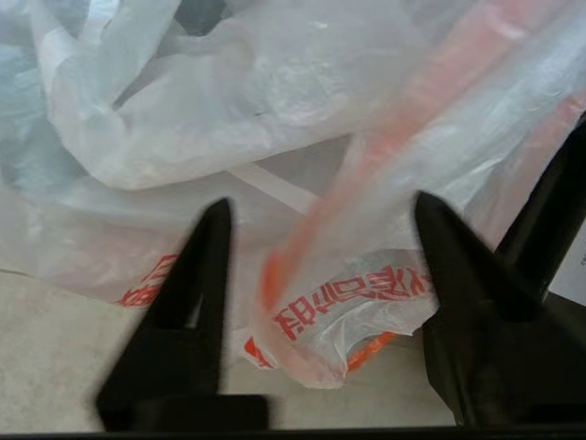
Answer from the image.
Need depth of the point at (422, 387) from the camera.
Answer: Approx. 0.570 metres.
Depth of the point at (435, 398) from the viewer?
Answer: Approx. 0.580 metres.
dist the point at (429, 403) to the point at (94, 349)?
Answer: Approx. 0.463 metres.
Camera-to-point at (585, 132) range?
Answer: Approx. 0.229 metres.
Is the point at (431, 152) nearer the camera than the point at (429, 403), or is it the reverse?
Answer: The point at (431, 152).
